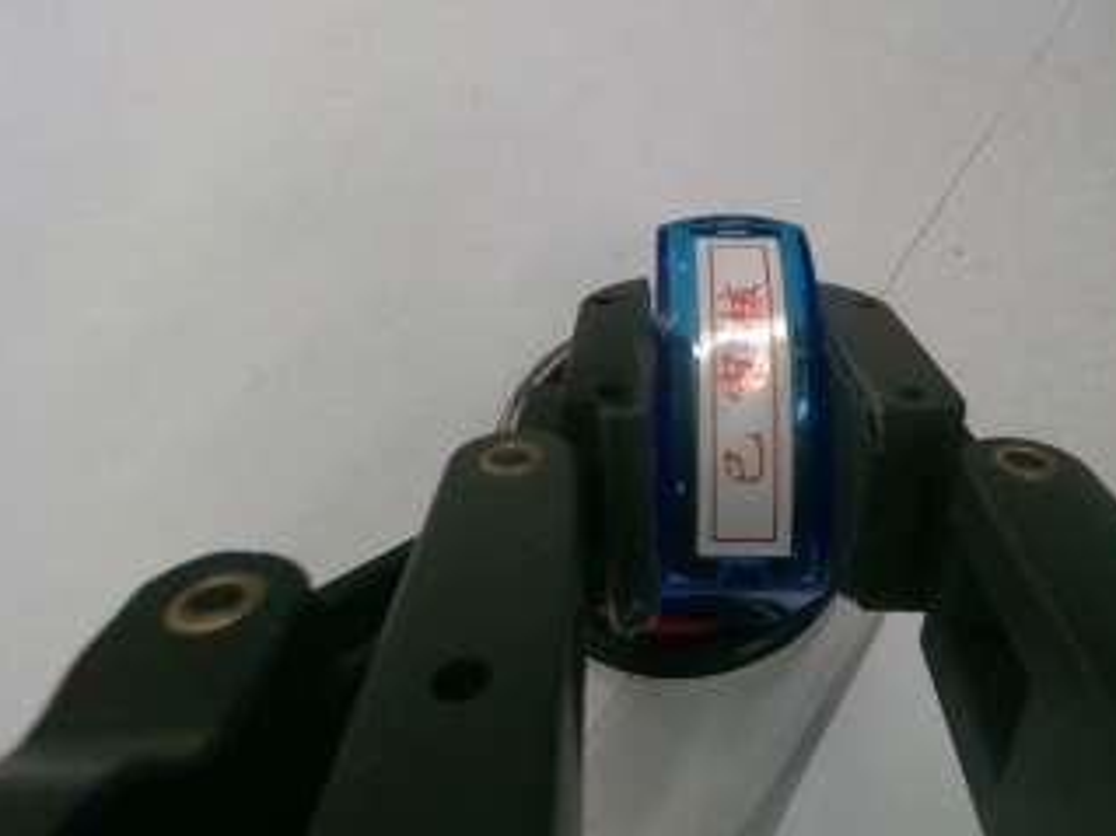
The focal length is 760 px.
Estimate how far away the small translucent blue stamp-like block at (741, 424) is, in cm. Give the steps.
True span: about 5.7 cm
Edge pixels: (741, 218), (741, 620)
Span in the image = 620 - 218 = 402 px
Distance = focal length * true span / span in the image = 760 * 5.7 / 402 = 10.8 cm
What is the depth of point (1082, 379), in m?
0.164
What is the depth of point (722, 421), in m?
0.099
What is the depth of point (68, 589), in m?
0.136
